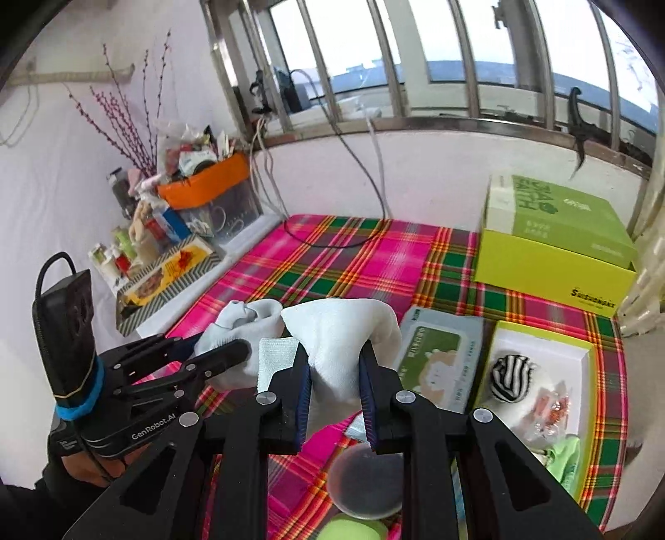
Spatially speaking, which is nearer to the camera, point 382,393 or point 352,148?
point 382,393

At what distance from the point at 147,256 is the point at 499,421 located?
869mm

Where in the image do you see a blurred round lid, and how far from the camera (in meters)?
(366, 482), 0.154 meters

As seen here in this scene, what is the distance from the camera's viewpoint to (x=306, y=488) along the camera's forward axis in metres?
0.199

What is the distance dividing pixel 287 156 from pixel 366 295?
40.6 cm

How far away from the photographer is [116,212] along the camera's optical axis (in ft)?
2.531

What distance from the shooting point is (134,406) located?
0.345 feet

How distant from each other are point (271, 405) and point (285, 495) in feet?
0.734

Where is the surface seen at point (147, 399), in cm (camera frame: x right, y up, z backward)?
(-11.4, -7.2, -11.5)

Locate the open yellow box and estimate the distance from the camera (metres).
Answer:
[540, 332], 0.228 metres

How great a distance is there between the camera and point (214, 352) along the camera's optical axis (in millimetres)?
165

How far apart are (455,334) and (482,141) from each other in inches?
13.01

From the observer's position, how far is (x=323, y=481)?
8.00 inches

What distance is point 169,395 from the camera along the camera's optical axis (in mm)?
119

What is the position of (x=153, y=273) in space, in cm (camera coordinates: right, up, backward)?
(-55.1, 2.7, -65.2)

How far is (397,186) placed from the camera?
1.570 ft

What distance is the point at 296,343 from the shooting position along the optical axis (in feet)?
0.396

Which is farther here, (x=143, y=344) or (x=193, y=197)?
(x=193, y=197)

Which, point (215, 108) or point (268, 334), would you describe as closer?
point (268, 334)
